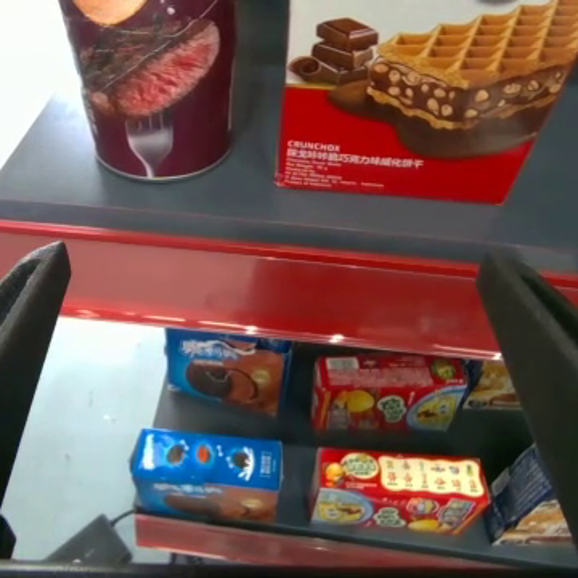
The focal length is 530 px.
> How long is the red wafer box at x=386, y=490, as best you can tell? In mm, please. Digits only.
154
